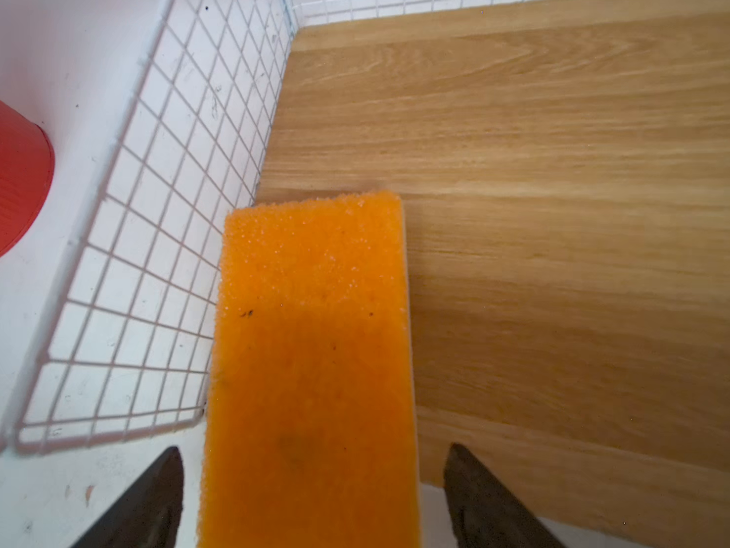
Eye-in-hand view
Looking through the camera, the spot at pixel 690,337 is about 119 mm away.
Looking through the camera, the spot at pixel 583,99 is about 146 mm away.
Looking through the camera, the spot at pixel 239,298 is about 112 mm away.
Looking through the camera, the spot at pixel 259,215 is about 120 mm away.
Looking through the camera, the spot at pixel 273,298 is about 111 mm away.
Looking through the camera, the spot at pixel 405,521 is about 92 mm away.
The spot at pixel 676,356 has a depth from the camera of 118 mm.
